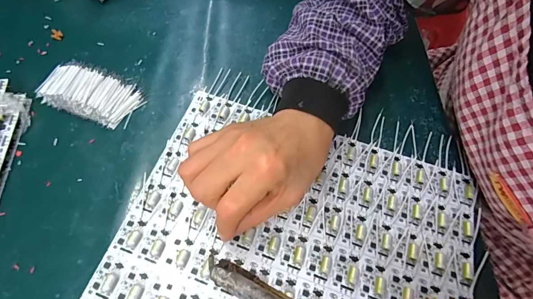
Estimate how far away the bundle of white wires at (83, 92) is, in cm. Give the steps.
Edges: (47, 77), (134, 111)
Actual size ≈ 9.8 cm
Size in the image = sqrt((134 - 47)^2 + (111 - 77)^2) = 93 px
Focal length ≈ 320 px
Depth = focal length * actual size / size in the image = 320 * 9.8 / 93 = 33.7 cm
